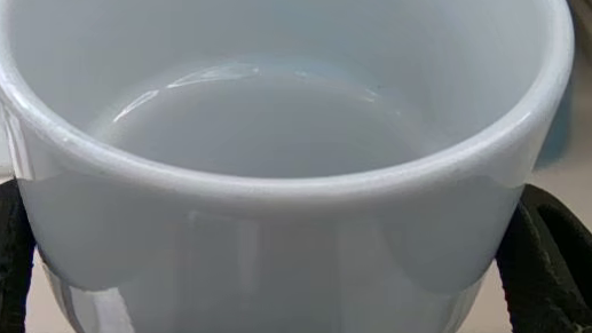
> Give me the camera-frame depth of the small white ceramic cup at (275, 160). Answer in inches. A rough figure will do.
approx. 5 in
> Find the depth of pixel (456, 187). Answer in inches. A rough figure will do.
approx. 3 in
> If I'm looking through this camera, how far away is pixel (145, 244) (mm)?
approx. 82 mm
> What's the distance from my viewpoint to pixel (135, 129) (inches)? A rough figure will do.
approx. 5 in
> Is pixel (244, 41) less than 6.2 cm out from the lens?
no
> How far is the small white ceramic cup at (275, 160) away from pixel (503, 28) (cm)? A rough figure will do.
approx. 4 cm
